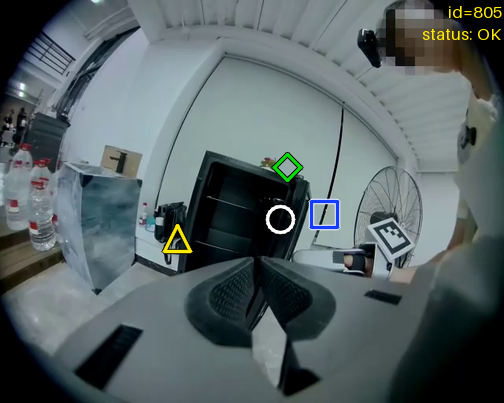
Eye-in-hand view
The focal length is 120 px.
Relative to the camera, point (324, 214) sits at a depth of 124.6 cm.
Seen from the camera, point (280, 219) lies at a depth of 46.4 cm.
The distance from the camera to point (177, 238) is 89.4 cm.
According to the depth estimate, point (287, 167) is 114.4 cm from the camera.
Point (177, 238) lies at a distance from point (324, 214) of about 153.2 cm.
